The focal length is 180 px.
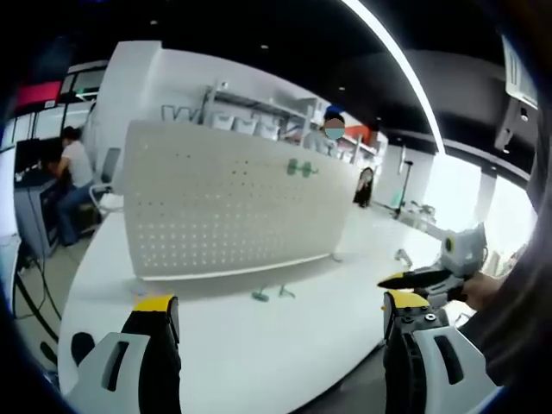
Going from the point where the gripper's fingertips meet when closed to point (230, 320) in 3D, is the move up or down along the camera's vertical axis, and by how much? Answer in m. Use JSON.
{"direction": "down", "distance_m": 0.182}

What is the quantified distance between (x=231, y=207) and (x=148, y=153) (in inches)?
8.83

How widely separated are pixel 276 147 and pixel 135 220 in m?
0.362

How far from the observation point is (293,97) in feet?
9.700

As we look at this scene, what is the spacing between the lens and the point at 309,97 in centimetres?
310.3

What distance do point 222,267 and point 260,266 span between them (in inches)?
4.67

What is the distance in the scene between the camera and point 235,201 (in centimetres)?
41.5

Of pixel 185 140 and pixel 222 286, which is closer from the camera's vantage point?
pixel 185 140

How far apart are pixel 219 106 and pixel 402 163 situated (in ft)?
8.582

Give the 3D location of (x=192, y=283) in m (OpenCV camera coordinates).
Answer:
(-0.218, 0.185, 0.403)

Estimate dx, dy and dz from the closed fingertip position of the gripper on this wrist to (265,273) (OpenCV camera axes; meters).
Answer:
(-0.038, 0.137, 0.397)

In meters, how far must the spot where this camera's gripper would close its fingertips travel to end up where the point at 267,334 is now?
0.281

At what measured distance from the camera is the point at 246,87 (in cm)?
246.4

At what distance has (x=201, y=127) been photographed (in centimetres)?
31.4

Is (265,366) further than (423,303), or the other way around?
(265,366)

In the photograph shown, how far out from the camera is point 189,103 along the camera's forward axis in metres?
2.126

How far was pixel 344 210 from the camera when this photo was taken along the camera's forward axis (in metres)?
0.665

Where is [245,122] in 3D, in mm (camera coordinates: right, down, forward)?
(-426, -1119, 2128)

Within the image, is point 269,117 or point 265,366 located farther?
point 269,117

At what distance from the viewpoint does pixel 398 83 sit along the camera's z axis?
6.344ft

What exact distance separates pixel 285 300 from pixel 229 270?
17.2 cm

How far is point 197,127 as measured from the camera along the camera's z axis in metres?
0.310

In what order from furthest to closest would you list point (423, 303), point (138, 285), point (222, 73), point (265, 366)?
point (222, 73) > point (138, 285) > point (265, 366) > point (423, 303)

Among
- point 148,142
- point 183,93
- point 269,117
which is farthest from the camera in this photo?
point 269,117

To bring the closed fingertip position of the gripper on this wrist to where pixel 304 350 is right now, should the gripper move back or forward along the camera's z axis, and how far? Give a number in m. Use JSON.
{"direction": "forward", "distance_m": 0.161}

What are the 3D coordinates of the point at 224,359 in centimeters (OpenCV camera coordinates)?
(-9.6, 26.3, 23.5)

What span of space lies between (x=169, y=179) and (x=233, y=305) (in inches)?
12.15
